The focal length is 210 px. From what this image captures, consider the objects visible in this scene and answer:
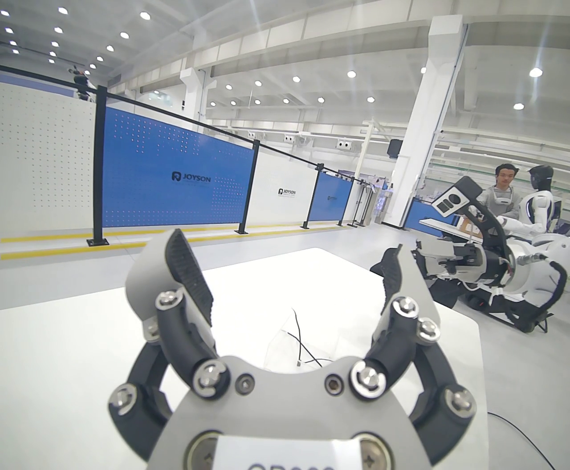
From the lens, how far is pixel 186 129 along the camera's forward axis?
1.850 m

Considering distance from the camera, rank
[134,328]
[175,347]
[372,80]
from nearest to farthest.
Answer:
[175,347], [134,328], [372,80]

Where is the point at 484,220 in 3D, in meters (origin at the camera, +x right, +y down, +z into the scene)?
(0.287, -0.021, 0.301)

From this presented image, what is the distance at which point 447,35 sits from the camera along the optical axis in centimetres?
315.1

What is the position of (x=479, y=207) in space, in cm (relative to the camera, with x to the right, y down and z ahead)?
(27.4, -4.0, 29.5)

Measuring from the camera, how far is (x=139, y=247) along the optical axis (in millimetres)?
1839

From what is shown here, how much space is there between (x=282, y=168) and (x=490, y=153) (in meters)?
5.026

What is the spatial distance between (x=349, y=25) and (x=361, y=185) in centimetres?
311.4

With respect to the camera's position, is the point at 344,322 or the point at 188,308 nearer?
the point at 188,308

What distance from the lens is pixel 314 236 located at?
359.8 cm

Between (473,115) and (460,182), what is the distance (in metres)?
6.375

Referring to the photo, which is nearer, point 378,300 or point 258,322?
point 258,322

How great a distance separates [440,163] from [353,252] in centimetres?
386.7

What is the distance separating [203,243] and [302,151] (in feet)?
14.822

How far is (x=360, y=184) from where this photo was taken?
188.23 inches

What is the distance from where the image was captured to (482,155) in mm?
4577

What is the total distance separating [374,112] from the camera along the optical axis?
17.252 feet

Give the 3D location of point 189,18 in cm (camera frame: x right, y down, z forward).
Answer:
(-211.1, -454.8, 411.4)

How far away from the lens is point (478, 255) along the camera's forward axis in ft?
0.894

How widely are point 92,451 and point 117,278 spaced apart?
1.551m

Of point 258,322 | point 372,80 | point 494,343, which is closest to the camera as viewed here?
point 258,322

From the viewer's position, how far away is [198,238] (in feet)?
7.683

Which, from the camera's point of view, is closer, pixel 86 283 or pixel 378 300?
pixel 378 300
